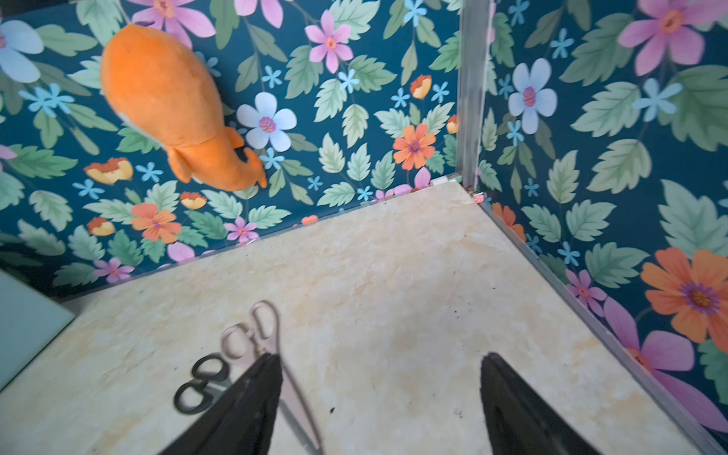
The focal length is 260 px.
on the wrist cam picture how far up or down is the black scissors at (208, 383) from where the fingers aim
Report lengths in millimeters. 212 down
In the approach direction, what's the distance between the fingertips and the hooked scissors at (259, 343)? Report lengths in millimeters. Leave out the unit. 169
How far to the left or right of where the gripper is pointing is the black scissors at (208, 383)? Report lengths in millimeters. 197 left
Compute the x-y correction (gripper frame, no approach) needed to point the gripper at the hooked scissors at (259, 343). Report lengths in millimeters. 146 left, then 191 down
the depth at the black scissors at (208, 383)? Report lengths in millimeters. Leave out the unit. 310
